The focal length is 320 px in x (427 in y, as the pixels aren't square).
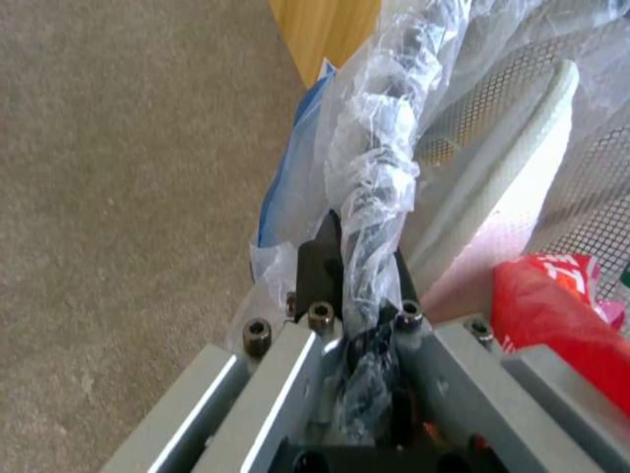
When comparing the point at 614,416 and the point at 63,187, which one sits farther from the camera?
the point at 63,187

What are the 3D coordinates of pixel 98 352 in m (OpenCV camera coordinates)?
(-0.251, 0.100, 0.369)

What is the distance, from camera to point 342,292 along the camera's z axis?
0.358 feet

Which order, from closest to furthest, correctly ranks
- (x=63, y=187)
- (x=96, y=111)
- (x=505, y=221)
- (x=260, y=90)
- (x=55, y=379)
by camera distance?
(x=505, y=221), (x=55, y=379), (x=63, y=187), (x=96, y=111), (x=260, y=90)

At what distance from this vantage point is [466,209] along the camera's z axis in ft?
0.500

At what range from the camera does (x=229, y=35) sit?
1.873 feet

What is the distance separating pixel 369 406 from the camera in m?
0.096

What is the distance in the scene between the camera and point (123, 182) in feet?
1.442

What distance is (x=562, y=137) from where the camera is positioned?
145mm

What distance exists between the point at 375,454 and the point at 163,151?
0.486m

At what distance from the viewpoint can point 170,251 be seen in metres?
0.430

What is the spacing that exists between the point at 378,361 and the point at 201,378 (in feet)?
0.169

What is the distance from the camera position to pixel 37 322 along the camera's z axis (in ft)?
1.185

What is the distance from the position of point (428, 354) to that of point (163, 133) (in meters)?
0.489

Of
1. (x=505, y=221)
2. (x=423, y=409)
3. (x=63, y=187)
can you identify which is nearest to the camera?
(x=423, y=409)

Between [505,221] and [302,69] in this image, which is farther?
[302,69]

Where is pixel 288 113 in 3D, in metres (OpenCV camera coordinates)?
(-0.045, -0.165, 0.564)

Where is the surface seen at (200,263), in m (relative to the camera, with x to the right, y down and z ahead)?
(-0.155, 0.026, 0.437)

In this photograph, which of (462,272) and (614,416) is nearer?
(614,416)

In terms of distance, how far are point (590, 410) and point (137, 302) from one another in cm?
43.4

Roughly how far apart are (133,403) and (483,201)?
0.389m

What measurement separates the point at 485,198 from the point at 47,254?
46.9 centimetres

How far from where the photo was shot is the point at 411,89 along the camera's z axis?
11.5cm
